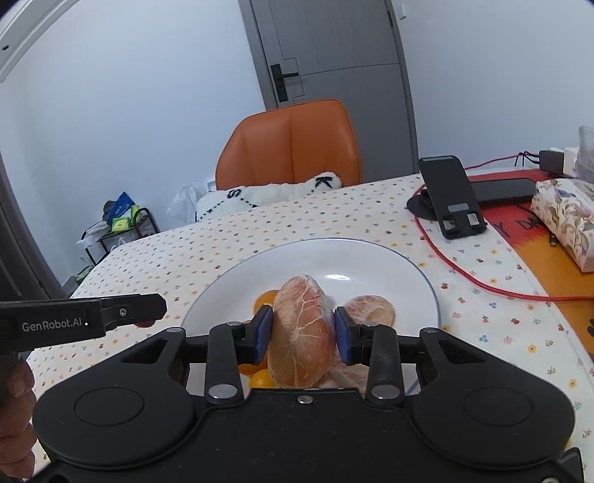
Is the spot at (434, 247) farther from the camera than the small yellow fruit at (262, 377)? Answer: yes
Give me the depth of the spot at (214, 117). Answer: ~150.5 centimeters
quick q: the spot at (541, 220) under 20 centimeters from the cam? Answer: no
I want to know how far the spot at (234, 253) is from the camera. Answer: ~38.3 centimeters
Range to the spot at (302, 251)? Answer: ~28.3 centimeters
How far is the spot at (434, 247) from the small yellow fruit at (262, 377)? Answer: ~22.4 centimeters
